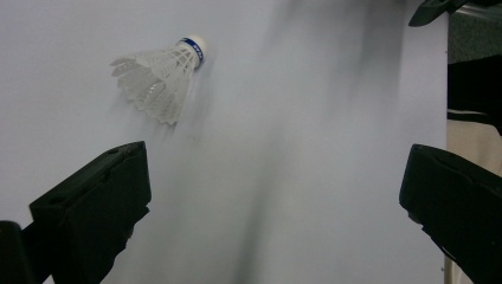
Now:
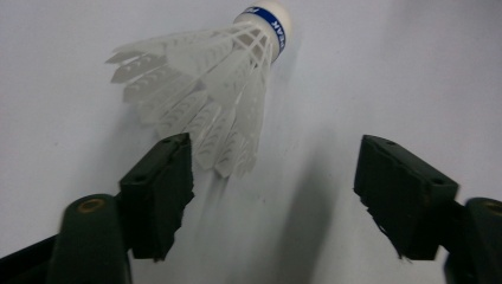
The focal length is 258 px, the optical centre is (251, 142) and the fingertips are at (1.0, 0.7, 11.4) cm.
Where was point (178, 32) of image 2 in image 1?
[146, 50]
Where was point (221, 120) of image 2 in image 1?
[171, 98]
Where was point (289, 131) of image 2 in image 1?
[209, 102]
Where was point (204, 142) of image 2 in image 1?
[162, 110]
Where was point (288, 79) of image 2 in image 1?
[209, 75]
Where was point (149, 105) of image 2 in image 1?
[131, 90]
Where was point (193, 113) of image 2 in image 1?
[155, 94]
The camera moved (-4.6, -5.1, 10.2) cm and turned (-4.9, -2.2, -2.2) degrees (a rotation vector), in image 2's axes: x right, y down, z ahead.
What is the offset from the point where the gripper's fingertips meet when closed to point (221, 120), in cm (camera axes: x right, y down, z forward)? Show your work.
In image 1: (171, 98)
Lens distortion: small
Corrected for the turn = (171, 98) rotated by (4.9, 2.2, 2.2) degrees = (183, 73)
Shift in y = 73 - 120 = -47 px
Pixels from centre = 73 - 142 = -69 px
Depth = (focal length × move down - pixels from centre × move ahead) / shift = (258 × (-5.1) - (-69) × 10.2) / (-47) = (-1315.8 - (-703.8)) / (-47) = -612 / (-47) = 13.0 cm
Right of the camera = (x - centre x) × depth / focal length = (221 - 251) × 13.0 / 258 = -1.5 cm
Down from the camera = (y - centre y) × depth / focal length = (120 - 142) × 13.0 / 258 = -1.1 cm
Offset = (right, down, depth) - fingertips = (-1.5, -1.1, 13.0) - (1.0, 0.7, 11.4) = (-2.5, -1.8, 1.6) cm
Would closing now pinch that exact spot? no
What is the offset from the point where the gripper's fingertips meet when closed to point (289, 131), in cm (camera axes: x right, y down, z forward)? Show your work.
In image 1: (209, 102)
Lens distortion: small
Corrected for the turn = (209, 102) rotated by (4.9, 2.2, 2.2) degrees = (220, 78)
Shift in x = 220 - 289 = -69 px
Pixels from centre = 220 - 251 = -31 px
Depth = (focal length × move right - pixels from centre × move ahead) / shift = (258 × (-4.6) - (-31) × 10.2) / (-69) = (-1186.8 - (-316.2)) / (-69) = -870.6 / (-69) = 12.6 cm
Right of the camera = (x - centre x) × depth / focal length = (289 - 251) × 12.6 / 258 = 1.9 cm
Down from the camera = (y - centre y) × depth / focal length = (131 - 142) × 12.6 / 258 = -0.5 cm
Offset = (right, down, depth) - fingertips = (1.9, -0.5, 12.6) - (1.0, 0.7, 11.4) = (0.9, -1.2, 1.2) cm
Would closing now pinch that exact spot? no
